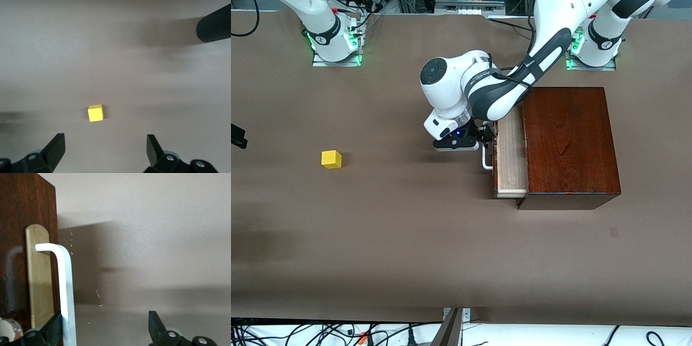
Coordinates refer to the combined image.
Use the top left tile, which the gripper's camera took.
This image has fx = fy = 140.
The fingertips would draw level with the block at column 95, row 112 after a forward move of 35 cm.
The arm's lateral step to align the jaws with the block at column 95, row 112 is 6 cm left.
